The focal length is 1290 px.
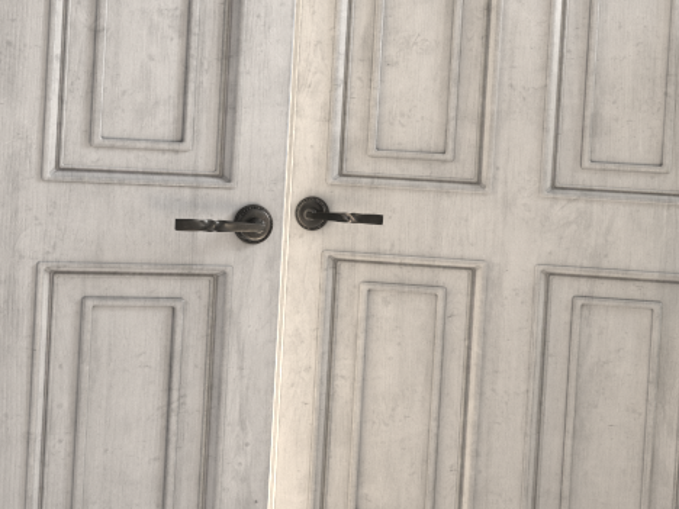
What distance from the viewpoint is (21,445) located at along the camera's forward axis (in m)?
2.48

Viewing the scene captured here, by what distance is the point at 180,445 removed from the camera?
2.60 meters

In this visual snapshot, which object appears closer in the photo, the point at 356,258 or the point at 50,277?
the point at 50,277

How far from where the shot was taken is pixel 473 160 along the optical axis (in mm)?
2974

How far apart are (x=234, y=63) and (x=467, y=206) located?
28.2 inches

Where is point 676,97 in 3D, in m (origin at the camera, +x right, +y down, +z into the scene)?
(0.77, -0.36, 2.92)

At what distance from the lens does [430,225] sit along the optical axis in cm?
298

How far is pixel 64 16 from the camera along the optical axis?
244 cm

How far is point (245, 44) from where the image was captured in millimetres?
2529

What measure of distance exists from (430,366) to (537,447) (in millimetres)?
308

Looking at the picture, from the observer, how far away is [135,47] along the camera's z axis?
248 centimetres

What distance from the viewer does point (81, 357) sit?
8.23 feet

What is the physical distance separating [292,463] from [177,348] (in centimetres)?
61

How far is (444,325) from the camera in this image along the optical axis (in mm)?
3015

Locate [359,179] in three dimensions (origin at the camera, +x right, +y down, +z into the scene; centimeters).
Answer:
(5, -18, 299)

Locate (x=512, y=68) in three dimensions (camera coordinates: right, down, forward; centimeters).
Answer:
(40, -42, 293)

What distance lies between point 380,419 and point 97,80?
1089mm

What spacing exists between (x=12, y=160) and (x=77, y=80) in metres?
0.20

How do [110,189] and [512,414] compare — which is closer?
[110,189]

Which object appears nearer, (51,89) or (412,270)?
(51,89)

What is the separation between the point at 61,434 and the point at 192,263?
16.4 inches
